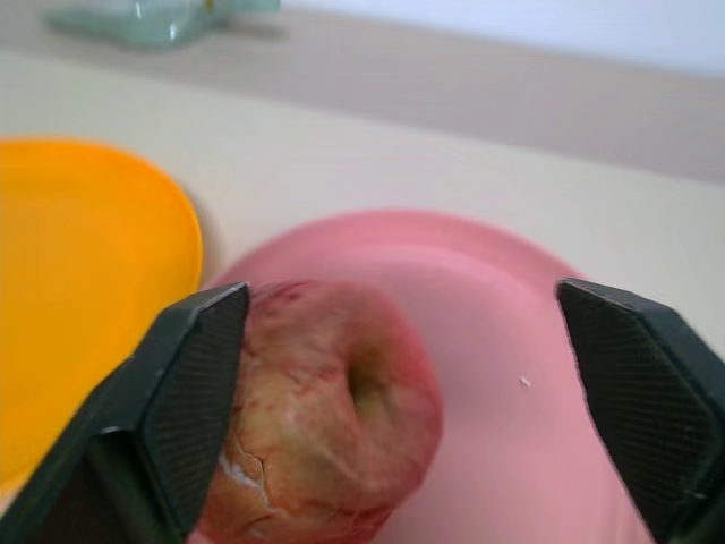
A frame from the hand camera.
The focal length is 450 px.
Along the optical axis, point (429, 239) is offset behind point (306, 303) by 13cm.
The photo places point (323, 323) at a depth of 11cm.
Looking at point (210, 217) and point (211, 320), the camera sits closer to point (211, 320).
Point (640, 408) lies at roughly 7cm from the camera.
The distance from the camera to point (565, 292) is 10cm.
